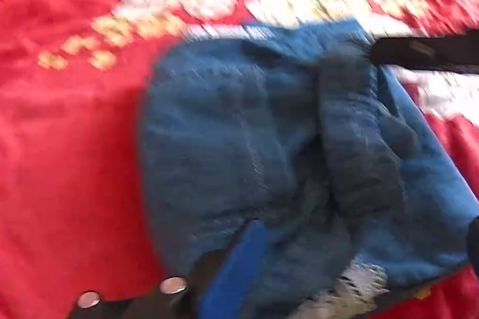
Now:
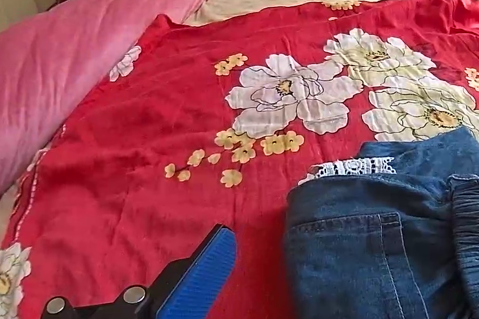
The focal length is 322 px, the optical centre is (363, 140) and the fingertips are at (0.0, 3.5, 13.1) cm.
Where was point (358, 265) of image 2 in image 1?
[209, 118]
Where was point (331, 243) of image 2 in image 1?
[180, 95]
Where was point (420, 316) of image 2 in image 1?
[278, 179]
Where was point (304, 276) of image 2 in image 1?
[145, 134]
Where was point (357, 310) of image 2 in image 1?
[203, 172]
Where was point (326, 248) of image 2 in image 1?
[174, 101]
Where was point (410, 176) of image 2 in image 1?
[282, 38]
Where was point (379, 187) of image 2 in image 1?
[245, 45]
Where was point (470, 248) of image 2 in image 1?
[336, 95]
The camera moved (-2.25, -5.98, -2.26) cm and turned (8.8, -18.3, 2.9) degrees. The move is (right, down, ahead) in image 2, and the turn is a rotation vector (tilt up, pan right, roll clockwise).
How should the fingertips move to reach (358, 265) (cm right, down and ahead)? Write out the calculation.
Match in image 1: (209, 118)
Lens distortion: too large to triangulate
Depth by eye: about 19.2 cm
Right of the camera: about -0.3 cm
Down from the camera: about 7.8 cm
Offset = (right, down, depth) - fingertips = (-0.3, 7.8, 19.2) - (0.0, 3.5, 13.1) = (-0.3, 4.3, 6.1) cm
If I closed now, would that point be between the fingertips? no
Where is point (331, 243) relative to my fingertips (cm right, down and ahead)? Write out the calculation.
Match in image 1: (180, 95)
Lens distortion: too large to triangulate
Depth by eye: about 20.3 cm
Right of the camera: about -2.1 cm
Down from the camera: about 6.7 cm
Offset = (right, down, depth) - fingertips = (-2.1, 6.7, 20.3) - (0.0, 3.5, 13.1) = (-2.1, 3.2, 7.2) cm
If I closed now, would that point be between the fingertips? no
